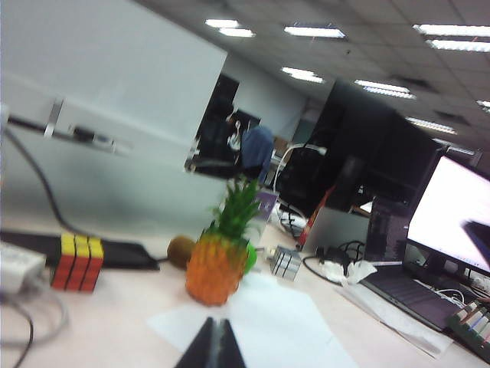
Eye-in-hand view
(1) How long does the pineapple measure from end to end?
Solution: 217 mm
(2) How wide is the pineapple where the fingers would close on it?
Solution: 82 mm
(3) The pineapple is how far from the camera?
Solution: 579 mm
